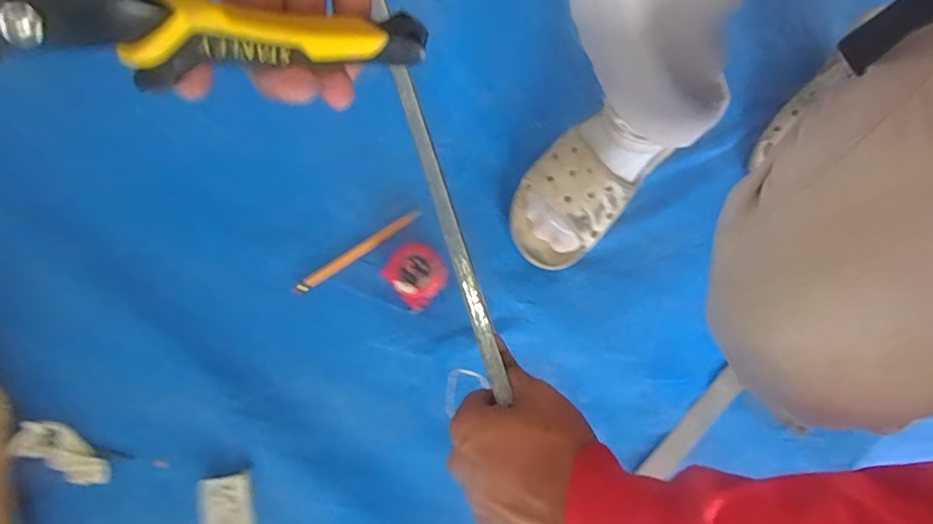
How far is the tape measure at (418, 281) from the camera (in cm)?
58.9
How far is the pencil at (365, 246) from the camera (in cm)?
61.3
